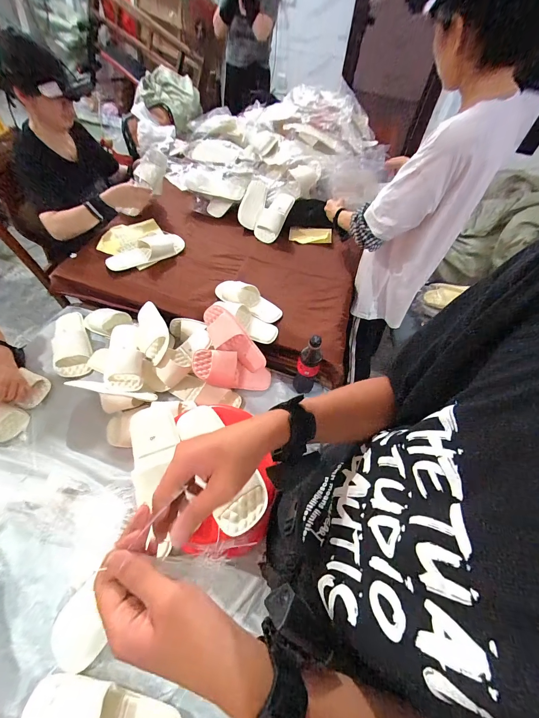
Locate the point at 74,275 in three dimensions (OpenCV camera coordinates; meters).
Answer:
(-0.659, -0.281, 1.010)

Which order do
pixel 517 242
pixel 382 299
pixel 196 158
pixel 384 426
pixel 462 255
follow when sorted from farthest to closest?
1. pixel 462 255
2. pixel 517 242
3. pixel 196 158
4. pixel 382 299
5. pixel 384 426

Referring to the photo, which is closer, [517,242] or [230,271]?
[230,271]

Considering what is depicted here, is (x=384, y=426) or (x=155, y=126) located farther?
(x=155, y=126)

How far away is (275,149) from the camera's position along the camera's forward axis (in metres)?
1.314

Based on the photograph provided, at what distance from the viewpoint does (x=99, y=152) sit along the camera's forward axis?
1181mm

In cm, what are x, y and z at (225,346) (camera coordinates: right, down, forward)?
(-13.4, -3.9, 90.1)

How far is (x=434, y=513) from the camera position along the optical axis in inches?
9.63

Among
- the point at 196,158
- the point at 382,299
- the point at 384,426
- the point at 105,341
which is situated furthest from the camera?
the point at 196,158

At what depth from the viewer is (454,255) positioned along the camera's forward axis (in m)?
1.860

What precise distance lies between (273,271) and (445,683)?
1006mm

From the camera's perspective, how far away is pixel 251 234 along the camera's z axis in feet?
3.870

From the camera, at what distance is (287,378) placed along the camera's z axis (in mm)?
945

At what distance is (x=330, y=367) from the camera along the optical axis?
0.893 m

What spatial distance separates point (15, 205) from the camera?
121.6 cm

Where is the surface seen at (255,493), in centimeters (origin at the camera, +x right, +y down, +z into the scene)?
(-2.5, 23.0, 50.9)

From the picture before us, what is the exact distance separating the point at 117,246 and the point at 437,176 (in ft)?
3.398

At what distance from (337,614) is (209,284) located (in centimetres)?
94.3

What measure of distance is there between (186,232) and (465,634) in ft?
4.157

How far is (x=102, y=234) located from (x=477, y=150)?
46.73 inches

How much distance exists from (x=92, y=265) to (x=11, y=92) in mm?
563

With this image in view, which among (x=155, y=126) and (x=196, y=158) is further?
(x=155, y=126)

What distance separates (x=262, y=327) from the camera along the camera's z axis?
36.16 inches
